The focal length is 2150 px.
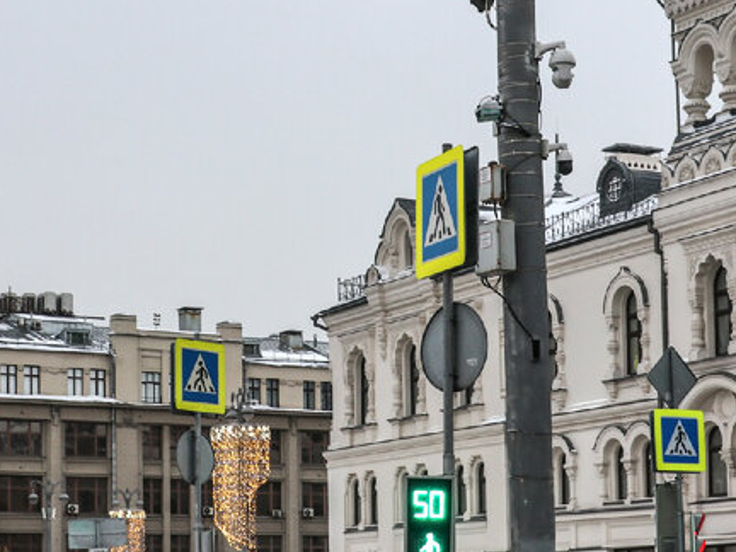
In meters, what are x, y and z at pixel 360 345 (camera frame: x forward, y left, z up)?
(80.04, 0.29, -2.55)

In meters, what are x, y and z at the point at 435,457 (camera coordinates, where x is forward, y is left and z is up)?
(75.06, -2.33, -6.27)

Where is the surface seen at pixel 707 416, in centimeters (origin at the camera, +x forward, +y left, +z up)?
(6024, -945, -389)

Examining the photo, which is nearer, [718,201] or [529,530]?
[529,530]

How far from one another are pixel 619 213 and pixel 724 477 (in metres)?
11.4

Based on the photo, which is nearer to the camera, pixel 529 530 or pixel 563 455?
pixel 529 530

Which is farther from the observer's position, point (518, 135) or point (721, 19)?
point (721, 19)

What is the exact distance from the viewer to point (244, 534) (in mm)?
74495

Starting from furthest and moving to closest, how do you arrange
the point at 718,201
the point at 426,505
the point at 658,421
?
the point at 718,201 → the point at 658,421 → the point at 426,505

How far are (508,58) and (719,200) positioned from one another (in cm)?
4296

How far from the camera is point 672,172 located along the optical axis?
63335 millimetres

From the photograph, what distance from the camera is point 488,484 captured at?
71602mm

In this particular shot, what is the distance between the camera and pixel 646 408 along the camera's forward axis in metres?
63.1

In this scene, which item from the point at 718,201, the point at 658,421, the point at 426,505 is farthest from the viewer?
the point at 718,201

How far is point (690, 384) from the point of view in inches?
1113

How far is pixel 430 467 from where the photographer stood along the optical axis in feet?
245

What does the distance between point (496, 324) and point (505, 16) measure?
2124 inches

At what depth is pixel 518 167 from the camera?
1838 cm

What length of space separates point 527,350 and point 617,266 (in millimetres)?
47212

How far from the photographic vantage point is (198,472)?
22.2m

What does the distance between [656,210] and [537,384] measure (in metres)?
45.5

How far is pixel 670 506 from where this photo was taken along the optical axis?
29.3m

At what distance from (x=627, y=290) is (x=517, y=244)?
4701 cm
